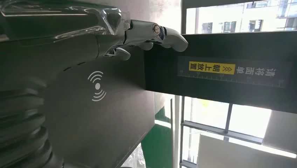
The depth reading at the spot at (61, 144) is 21.7 cm.
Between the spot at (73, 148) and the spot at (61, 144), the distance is 2.5 cm.
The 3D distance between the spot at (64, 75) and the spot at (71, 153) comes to 12.2 cm.
